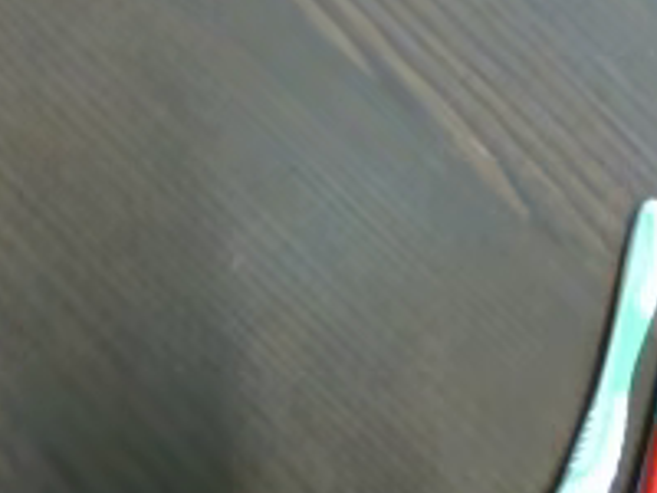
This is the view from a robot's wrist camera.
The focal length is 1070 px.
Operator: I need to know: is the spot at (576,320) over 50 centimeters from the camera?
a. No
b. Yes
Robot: a. No
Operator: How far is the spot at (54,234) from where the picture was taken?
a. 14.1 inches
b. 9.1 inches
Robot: b. 9.1 inches
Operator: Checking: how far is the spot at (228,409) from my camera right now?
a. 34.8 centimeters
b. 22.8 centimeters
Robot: b. 22.8 centimeters
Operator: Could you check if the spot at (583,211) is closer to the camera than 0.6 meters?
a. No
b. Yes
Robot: b. Yes
